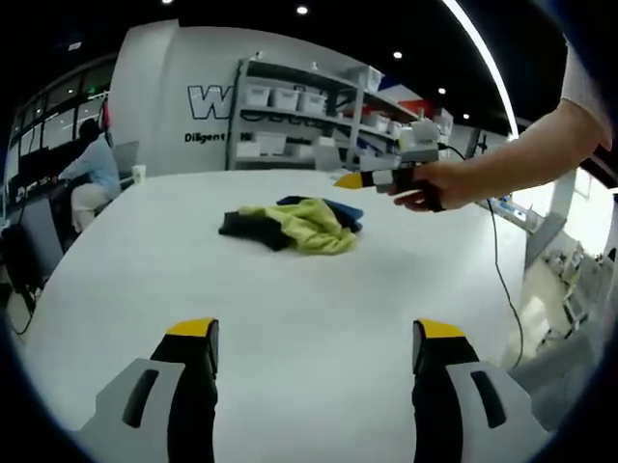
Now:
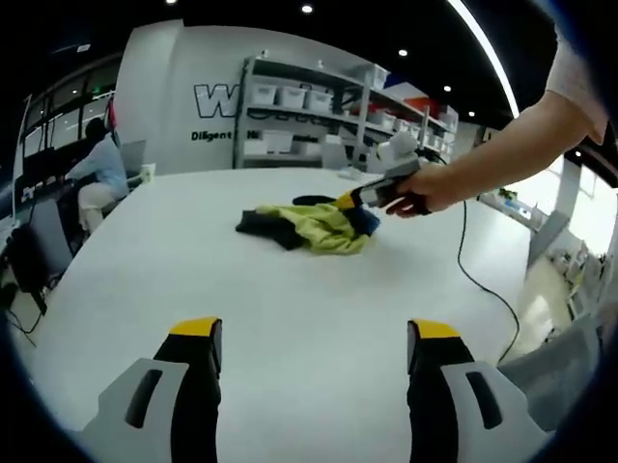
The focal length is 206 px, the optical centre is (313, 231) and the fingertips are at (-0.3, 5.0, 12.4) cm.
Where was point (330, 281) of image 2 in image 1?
[317, 282]
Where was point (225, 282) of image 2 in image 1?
[209, 284]
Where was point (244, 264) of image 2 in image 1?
[229, 266]
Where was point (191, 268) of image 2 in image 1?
[176, 270]
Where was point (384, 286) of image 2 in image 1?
[374, 287]
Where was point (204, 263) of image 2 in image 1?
[188, 266]
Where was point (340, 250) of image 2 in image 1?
[327, 249]
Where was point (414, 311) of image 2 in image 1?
[408, 311]
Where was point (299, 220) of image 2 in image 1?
[285, 219]
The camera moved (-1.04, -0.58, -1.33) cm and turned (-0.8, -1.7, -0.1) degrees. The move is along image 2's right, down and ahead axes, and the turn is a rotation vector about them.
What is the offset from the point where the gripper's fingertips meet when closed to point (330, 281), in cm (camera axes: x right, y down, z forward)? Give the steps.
Same point in image 1: (317, 282)
Lens distortion: small
Without the rotation = (317, 282) rotated by (0.8, 1.7, 0.1) degrees = (323, 279)
Parallax in x = 323 - 330 = -7 px, too small to triangulate
Estimated depth ≈ 30.2 cm
Right of the camera ≈ 2.5 cm
Down from the camera ≈ 7.6 cm
Offset = (right, down, depth) - fingertips = (2.5, 7.6, 30.2) - (-0.3, 5.0, 12.4) = (2.8, 2.6, 17.8) cm
Between the fingers? no
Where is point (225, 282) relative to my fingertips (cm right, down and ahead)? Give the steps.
Same point in image 1: (209, 284)
Lens distortion: too large to triangulate
Estimated depth ≈ 26.9 cm
Right of the camera ≈ -12.6 cm
Down from the camera ≈ 7.3 cm
Offset = (right, down, depth) - fingertips = (-12.6, 7.3, 26.9) - (-0.3, 5.0, 12.4) = (-12.3, 2.3, 14.5) cm
Between the fingers? no
